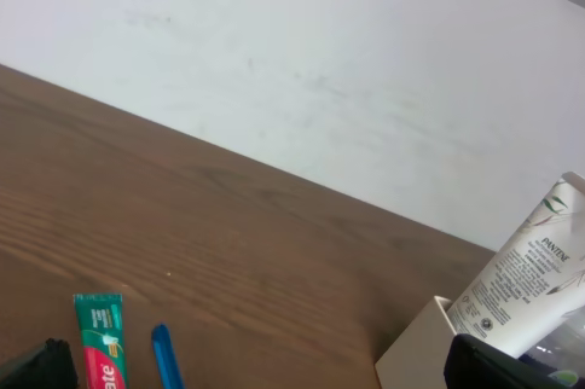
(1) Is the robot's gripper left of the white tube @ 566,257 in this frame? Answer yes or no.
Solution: yes
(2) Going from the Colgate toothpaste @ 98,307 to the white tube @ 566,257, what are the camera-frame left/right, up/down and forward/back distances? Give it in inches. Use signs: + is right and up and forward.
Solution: [11.6, 1.5, -1.6]
